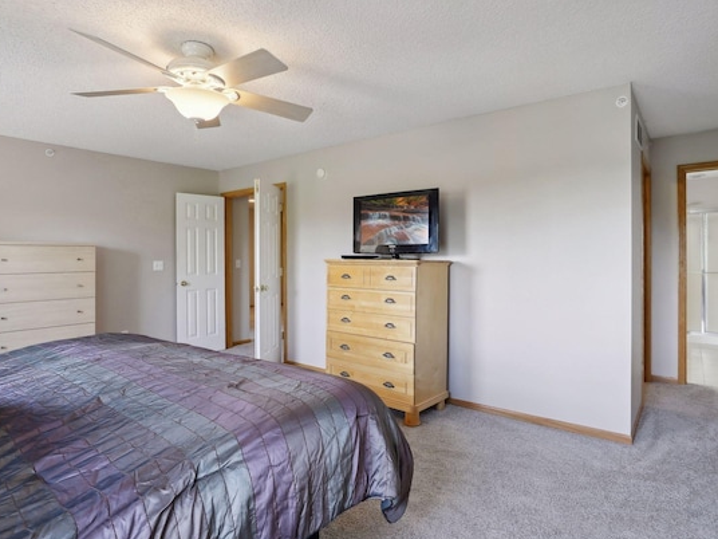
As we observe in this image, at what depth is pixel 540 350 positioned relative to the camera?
3.00m

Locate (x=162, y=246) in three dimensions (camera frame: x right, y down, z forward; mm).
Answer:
(-2302, -278, 5151)

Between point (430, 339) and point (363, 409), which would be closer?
point (363, 409)

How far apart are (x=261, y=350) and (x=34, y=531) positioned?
351cm

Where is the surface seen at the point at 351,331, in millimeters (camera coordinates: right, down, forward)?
(-52, 504, 3431)

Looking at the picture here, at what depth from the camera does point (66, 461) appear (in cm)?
114

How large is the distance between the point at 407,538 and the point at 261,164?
14.0 ft

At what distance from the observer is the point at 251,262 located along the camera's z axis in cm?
611

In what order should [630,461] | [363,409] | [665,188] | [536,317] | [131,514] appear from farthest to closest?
[665,188] → [536,317] → [630,461] → [363,409] → [131,514]

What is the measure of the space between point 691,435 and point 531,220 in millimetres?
1798

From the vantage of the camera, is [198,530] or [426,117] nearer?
[198,530]

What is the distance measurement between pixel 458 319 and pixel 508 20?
7.15 ft

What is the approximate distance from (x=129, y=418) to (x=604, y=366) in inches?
107

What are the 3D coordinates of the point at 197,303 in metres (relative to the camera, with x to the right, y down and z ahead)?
(-1.97, 0.42, 5.35)

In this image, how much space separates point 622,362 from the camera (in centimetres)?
266

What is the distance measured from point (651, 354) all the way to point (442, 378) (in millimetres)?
2270

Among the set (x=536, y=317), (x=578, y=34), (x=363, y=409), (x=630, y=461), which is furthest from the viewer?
(x=536, y=317)

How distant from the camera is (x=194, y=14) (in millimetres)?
1960

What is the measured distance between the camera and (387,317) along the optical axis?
318 centimetres

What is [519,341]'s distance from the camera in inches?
122

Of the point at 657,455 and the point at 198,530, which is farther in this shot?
the point at 657,455

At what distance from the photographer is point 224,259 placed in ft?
18.3

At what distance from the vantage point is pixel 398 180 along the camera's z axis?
378cm
